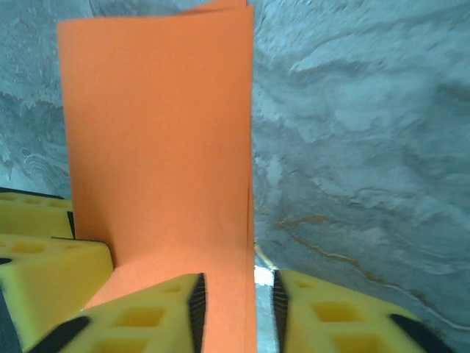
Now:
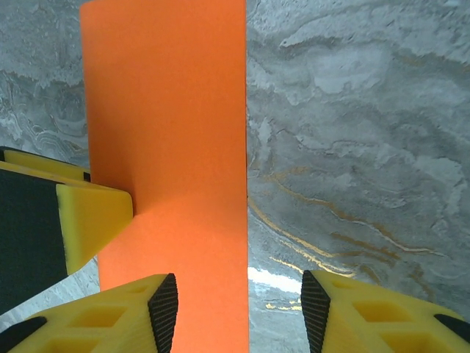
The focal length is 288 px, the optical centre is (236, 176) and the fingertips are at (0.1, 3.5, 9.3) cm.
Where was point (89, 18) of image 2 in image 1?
[66, 40]
